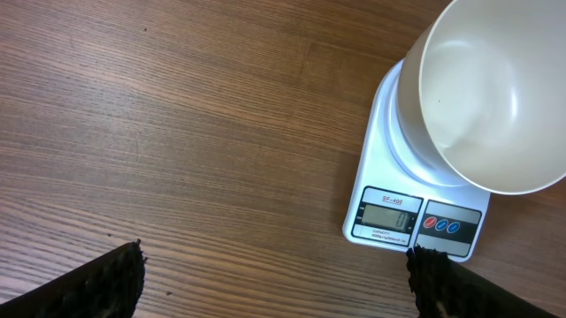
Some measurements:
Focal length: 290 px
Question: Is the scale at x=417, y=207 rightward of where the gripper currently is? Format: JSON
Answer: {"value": true}

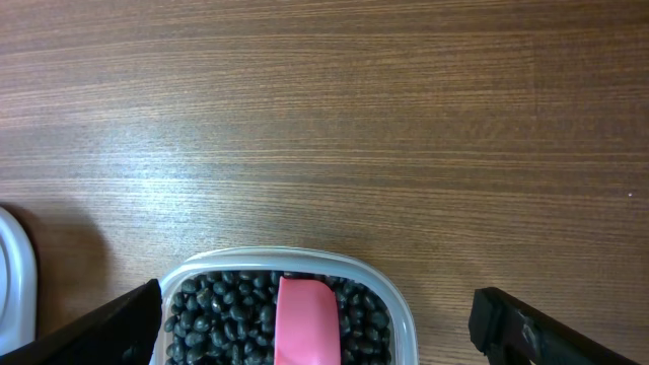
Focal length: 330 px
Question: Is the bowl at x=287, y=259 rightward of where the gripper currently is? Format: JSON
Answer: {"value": false}

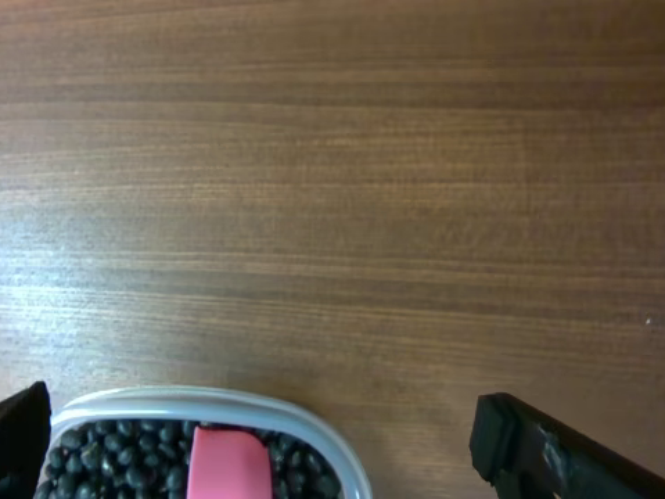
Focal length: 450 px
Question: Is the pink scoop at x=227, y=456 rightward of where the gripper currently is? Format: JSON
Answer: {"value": false}

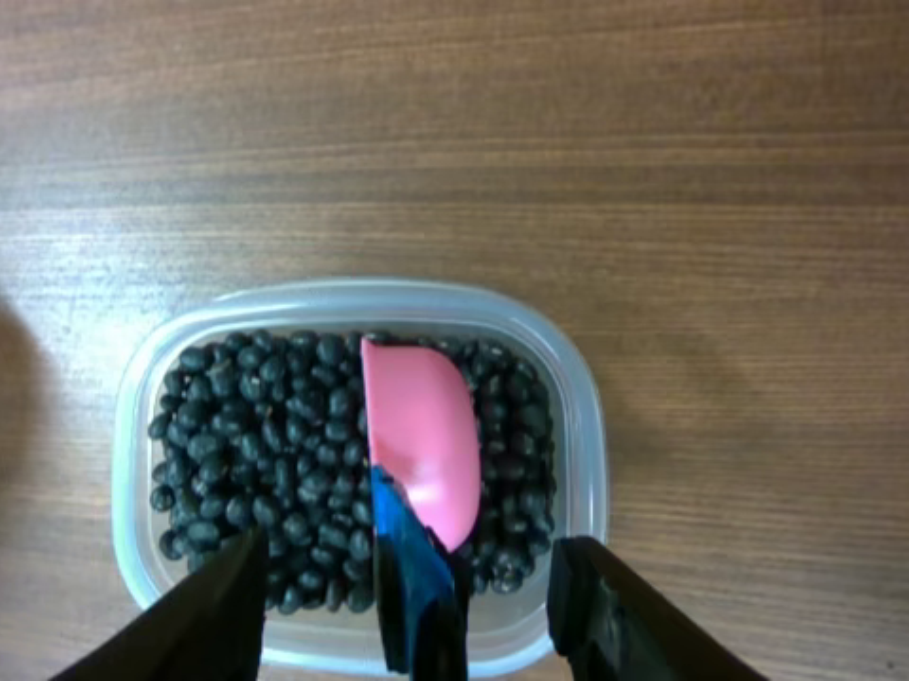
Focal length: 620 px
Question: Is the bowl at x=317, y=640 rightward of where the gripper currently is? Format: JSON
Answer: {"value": false}

